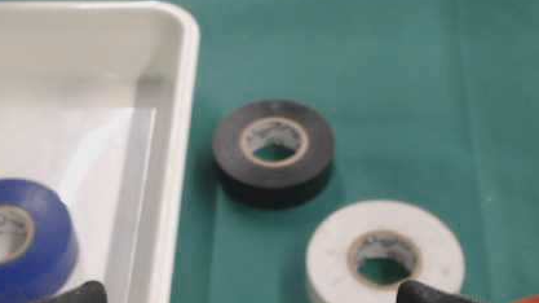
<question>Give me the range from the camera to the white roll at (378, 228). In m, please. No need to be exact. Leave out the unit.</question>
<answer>0.41</answer>
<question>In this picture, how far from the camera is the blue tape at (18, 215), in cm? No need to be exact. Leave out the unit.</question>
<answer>42</answer>
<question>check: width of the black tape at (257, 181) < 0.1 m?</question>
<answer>Yes.</answer>
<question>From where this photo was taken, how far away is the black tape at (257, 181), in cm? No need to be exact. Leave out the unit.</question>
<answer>43</answer>
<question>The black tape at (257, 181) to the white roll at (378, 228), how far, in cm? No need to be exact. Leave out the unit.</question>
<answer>7</answer>
